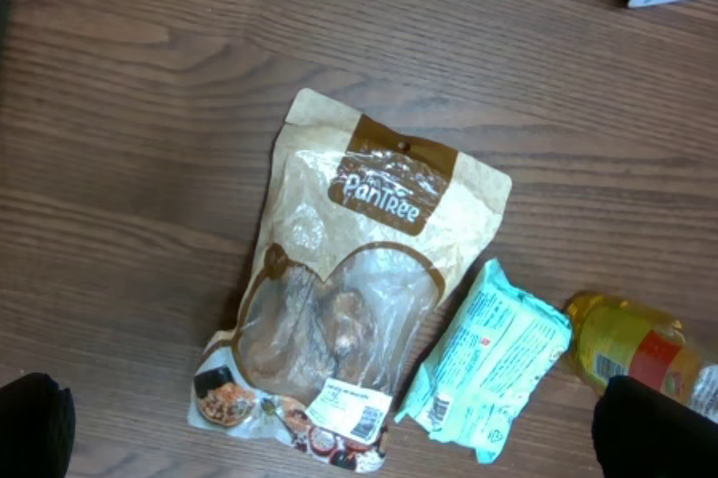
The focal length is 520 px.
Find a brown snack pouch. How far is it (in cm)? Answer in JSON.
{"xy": [386, 203], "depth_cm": 33.6}
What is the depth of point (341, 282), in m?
0.33
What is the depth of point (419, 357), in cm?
36.6
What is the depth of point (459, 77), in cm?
34.8
